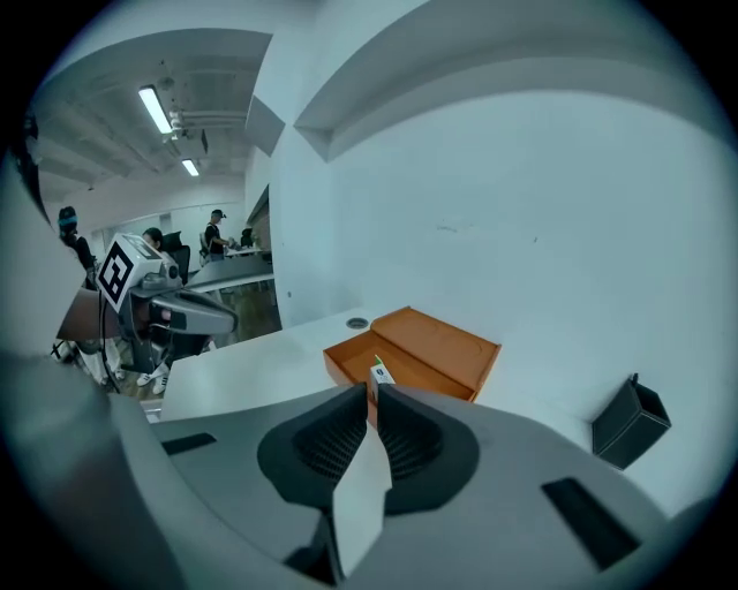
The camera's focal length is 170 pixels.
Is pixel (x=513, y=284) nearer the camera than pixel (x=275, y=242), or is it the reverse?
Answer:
Pixel (x=513, y=284) is nearer.
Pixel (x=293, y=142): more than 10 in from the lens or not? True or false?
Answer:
True
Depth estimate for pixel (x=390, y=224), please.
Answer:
I'd estimate 19.7 in.
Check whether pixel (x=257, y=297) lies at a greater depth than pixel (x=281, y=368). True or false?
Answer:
True
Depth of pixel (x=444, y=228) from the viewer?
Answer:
Depth: 14.8 in.
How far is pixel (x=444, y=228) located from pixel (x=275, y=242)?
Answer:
Approximately 37.2 in.
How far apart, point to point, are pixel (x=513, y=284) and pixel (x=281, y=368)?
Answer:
Roughly 20.6 in in a straight line.
